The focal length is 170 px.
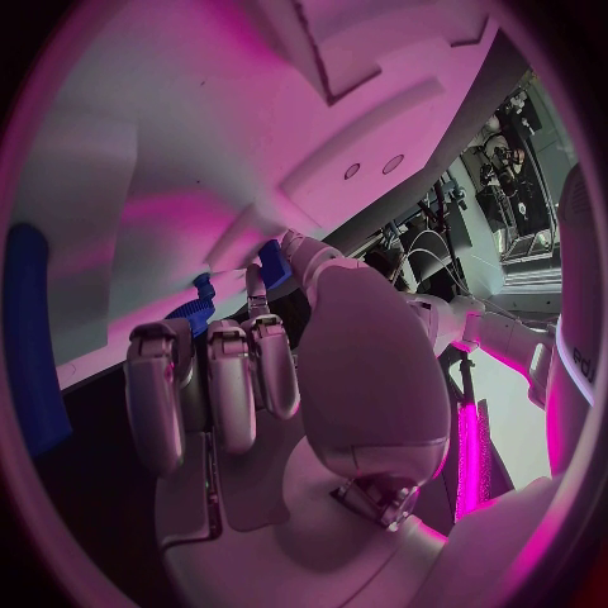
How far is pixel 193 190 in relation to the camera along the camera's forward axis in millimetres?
56

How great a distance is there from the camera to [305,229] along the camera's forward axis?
0.527 feet

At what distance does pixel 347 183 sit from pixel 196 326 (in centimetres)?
17.5

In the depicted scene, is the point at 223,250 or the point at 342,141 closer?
the point at 342,141

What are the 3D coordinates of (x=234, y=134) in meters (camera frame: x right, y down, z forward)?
(-0.023, -0.048, 0.047)

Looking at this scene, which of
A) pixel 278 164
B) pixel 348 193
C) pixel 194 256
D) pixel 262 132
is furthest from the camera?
pixel 348 193

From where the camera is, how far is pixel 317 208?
0.406 ft

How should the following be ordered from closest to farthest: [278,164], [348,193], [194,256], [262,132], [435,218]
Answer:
[262,132]
[278,164]
[194,256]
[348,193]
[435,218]

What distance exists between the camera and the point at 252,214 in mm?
93

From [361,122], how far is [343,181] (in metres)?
0.04

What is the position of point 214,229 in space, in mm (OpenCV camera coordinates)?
(-48, -34, 88)

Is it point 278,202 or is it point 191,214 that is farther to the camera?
point 278,202

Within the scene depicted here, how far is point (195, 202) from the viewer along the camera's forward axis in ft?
0.20

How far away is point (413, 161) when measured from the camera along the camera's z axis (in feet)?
0.43

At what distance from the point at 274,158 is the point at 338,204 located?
0.288 feet

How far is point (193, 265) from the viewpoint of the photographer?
0.10 m

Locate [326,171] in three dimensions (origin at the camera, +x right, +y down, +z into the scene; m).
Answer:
(0.015, -0.060, 0.086)

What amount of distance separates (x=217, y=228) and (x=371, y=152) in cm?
10.2

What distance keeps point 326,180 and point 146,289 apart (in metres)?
0.12

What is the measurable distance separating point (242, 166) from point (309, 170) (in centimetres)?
3.8

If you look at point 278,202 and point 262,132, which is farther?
point 278,202

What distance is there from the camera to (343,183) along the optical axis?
0.11m

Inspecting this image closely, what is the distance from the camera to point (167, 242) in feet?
0.22
